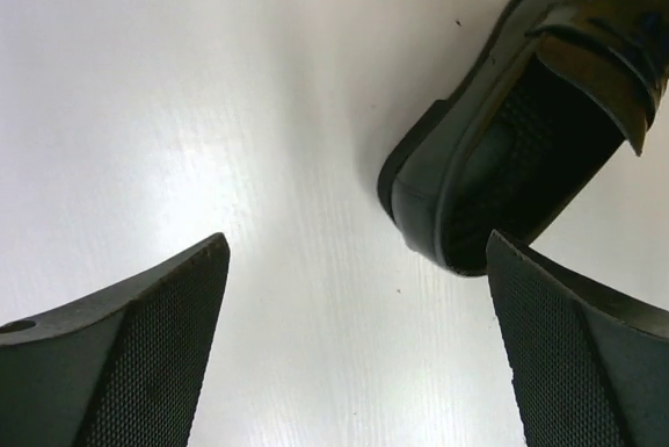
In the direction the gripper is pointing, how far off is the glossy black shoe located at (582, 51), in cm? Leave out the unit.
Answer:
12.5
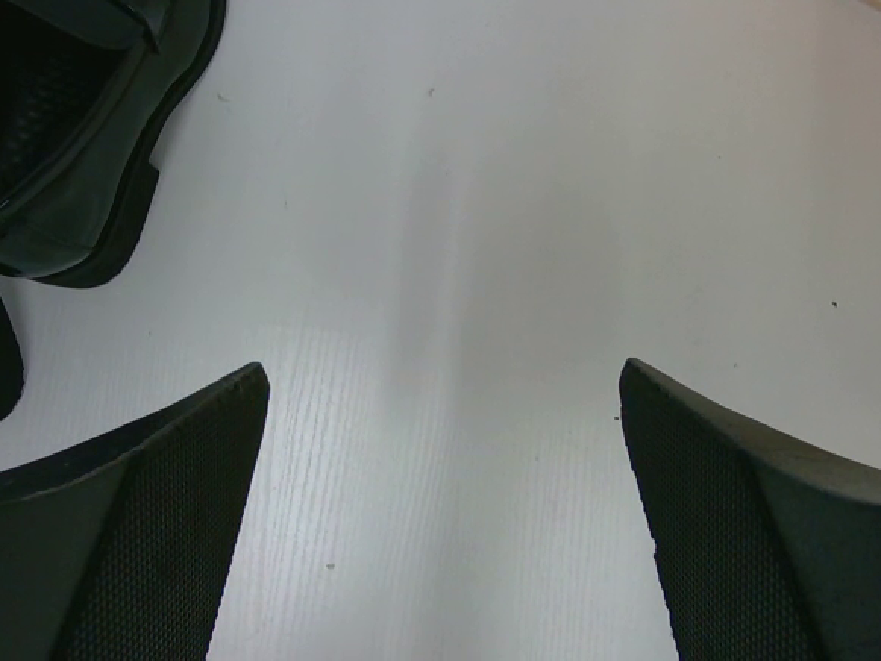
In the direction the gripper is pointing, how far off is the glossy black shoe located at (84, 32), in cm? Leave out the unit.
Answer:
19.7
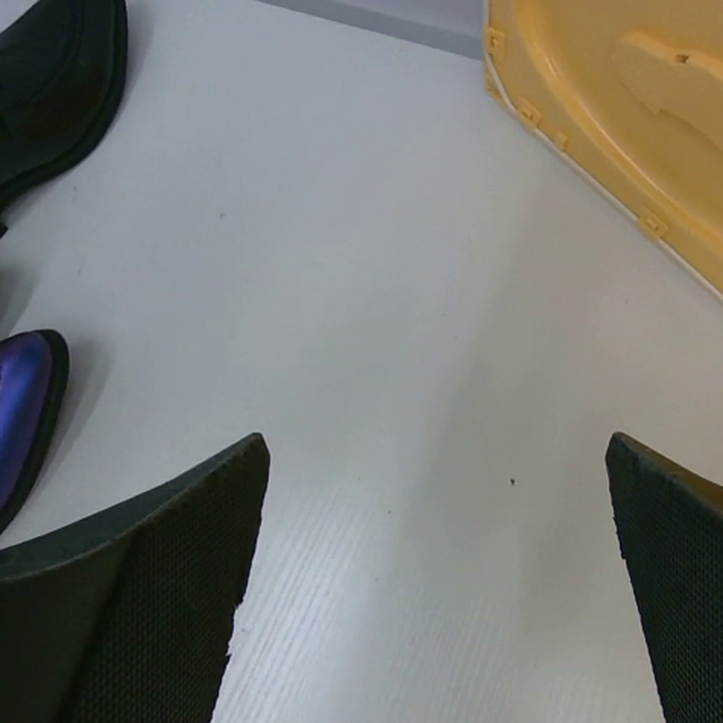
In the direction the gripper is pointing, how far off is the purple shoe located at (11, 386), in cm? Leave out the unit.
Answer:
14.7
